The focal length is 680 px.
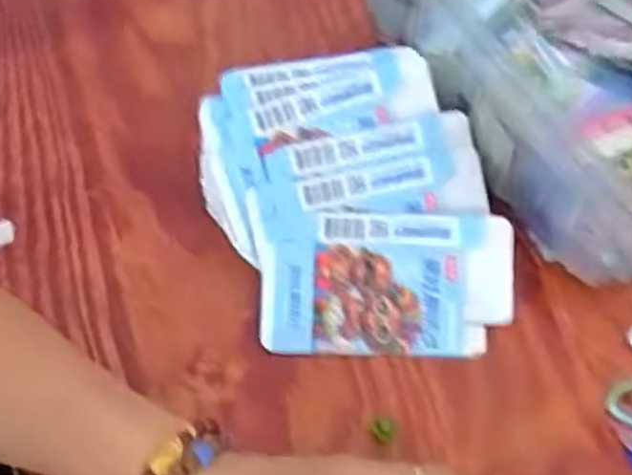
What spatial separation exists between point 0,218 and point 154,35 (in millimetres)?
182

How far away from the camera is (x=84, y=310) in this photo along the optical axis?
1.380ft

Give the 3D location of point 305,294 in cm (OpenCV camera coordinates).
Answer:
(-0.7, 3.4, 40.7)

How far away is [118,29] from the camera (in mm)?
523

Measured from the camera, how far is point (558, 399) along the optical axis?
0.393 m

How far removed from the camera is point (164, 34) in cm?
52.6

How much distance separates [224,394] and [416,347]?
0.378 ft

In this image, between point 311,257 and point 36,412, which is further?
point 311,257

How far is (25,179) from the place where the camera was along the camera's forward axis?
46.1 centimetres

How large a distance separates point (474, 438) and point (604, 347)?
4.08 inches

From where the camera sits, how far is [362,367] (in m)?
0.400

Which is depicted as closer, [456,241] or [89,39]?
[456,241]

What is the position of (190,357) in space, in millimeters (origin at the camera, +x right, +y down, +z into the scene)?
(-74, 71, 403)

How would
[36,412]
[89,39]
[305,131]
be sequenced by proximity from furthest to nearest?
[89,39] → [305,131] → [36,412]

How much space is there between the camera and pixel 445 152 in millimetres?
432

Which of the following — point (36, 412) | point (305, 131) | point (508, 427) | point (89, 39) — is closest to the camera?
point (36, 412)

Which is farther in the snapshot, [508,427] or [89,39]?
[89,39]

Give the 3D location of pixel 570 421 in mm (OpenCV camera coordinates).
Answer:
(144, 104, 387)

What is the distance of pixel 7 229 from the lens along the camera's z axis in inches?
17.42

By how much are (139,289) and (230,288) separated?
5.8 cm

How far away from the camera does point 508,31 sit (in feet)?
1.520

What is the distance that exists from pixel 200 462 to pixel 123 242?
0.180 m

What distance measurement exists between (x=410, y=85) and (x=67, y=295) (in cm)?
25.4
